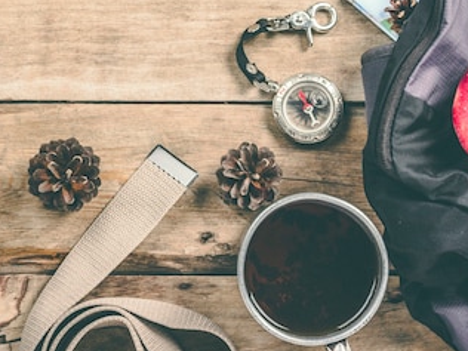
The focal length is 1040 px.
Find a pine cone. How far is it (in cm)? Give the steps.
Pixel: (64, 175)
Edges: (28, 185), (99, 163)
Span in pixels = sqrt((99 - 28)^2 + (185 - 163)^2) = 74 px
Actual span: about 4.5 cm
Depth = focal length * actual span / span in pixels = 1040 * 4.5 / 74 = 63.2 cm
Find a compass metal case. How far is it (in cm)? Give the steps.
Pixel: (308, 108)
Edges: (279, 86), (335, 128)
Span in pixels = sqrt((335 - 279)^2 + (128 - 86)^2) = 70 px
Actual span: about 4.3 cm
Depth = focal length * actual span / span in pixels = 1040 * 4.3 / 70 = 63.9 cm
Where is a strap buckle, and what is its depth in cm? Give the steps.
Pixel: (304, 21)
Edges: (265, 27), (335, 17)
Span in pixels = sqrt((335 - 265)^2 + (27 - 17)^2) = 71 px
Actual span: about 4.4 cm
Depth = focal length * actual span / span in pixels = 1040 * 4.4 / 71 = 64.5 cm
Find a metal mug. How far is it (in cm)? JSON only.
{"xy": [313, 273], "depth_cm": 61.0}
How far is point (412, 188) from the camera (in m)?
0.57
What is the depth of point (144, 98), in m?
0.66
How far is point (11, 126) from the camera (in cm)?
65.5
